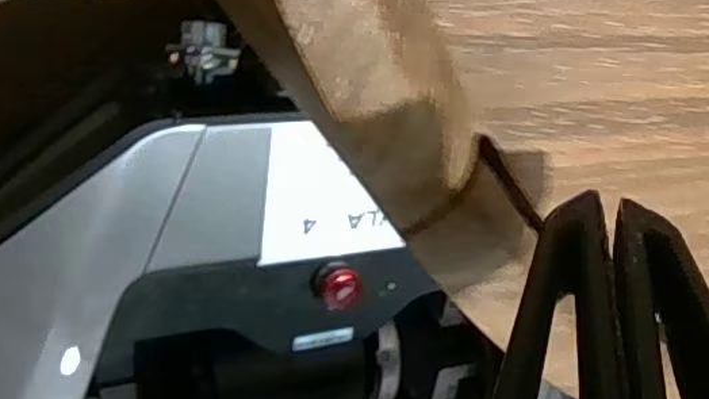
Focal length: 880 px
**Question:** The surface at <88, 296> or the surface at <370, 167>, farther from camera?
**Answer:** the surface at <88, 296>

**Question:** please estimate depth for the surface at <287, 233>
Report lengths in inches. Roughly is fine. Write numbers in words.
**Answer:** twenty-two inches

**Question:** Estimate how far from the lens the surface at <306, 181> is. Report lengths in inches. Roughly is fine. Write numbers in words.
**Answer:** twenty-two inches

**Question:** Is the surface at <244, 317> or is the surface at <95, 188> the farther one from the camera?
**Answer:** the surface at <244, 317>

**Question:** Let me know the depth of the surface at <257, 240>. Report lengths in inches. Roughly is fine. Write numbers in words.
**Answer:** twenty-two inches

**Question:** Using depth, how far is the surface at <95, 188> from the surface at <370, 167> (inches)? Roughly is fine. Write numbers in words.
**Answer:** sixteen inches

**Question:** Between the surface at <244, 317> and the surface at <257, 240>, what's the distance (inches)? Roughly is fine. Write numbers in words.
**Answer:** three inches

